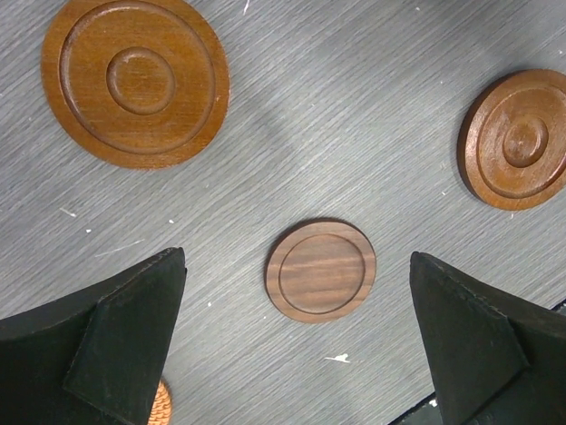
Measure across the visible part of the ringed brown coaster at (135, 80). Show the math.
True size ~ 10.8 cm
Edge pixels: (43, 78), (229, 78)
Apparent size = 229 - 43 = 186 px
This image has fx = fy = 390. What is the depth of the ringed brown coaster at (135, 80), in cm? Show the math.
Depth = focal length * true size / apparent size = 390 * 10.8 / 186 = 22.6 cm
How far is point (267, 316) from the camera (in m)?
0.319
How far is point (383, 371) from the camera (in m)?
0.360
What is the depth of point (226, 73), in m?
0.247
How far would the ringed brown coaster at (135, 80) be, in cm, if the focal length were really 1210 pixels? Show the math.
Depth = focal length * true size / apparent size = 1210 * 10.8 / 186 = 70.3 cm
